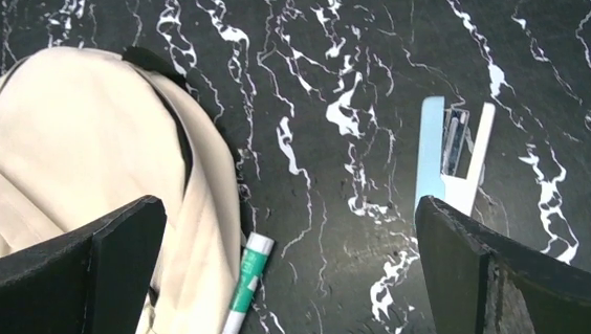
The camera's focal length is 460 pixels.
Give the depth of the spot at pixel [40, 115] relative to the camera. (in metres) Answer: ~0.414 metres
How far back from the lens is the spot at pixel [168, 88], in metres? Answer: ~0.393 metres
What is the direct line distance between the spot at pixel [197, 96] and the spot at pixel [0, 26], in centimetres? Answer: ~28.4 centimetres
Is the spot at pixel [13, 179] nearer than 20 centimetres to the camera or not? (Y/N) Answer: N
